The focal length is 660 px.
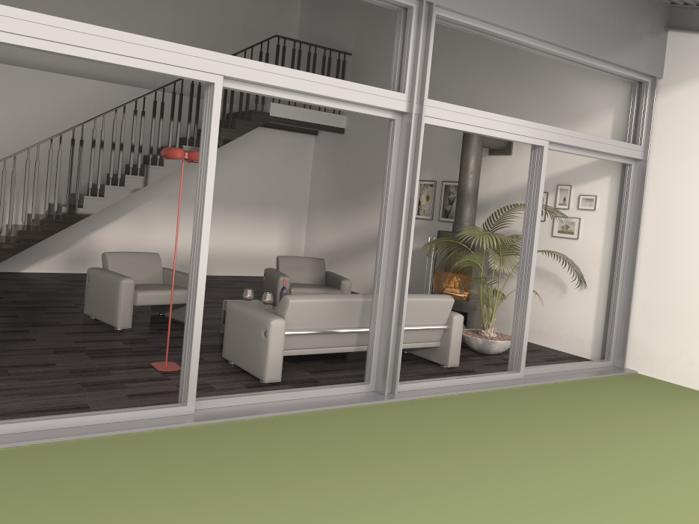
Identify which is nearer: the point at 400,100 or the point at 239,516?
the point at 239,516

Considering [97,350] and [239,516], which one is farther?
[97,350]

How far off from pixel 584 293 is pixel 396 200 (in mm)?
3423

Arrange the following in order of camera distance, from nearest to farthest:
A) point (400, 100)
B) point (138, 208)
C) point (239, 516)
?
point (239, 516) < point (400, 100) < point (138, 208)

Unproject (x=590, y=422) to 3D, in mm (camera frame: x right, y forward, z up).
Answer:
(1824, 5112, -1215)

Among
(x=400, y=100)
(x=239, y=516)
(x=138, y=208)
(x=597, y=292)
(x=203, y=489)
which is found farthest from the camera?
(x=138, y=208)

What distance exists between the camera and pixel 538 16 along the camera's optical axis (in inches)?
223

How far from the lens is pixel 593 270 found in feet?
24.5

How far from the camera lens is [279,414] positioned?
4.57 m

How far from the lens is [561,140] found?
6.11 meters

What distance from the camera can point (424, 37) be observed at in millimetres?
5049

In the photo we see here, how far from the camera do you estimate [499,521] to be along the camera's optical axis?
333cm

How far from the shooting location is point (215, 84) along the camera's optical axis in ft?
13.6

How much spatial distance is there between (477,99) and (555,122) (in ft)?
4.61

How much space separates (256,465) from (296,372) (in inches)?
79.4

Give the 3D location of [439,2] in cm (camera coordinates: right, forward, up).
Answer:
(69, 502, 200)

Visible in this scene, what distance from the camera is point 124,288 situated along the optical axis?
6.54 m

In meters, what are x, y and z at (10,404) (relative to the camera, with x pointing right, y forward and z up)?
(-2.17, 4.27, -0.91)

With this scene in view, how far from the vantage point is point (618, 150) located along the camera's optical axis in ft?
21.7

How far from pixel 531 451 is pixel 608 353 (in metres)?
3.19

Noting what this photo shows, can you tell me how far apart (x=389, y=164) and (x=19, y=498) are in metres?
3.32

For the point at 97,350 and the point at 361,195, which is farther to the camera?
the point at 361,195

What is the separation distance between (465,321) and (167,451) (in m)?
5.47
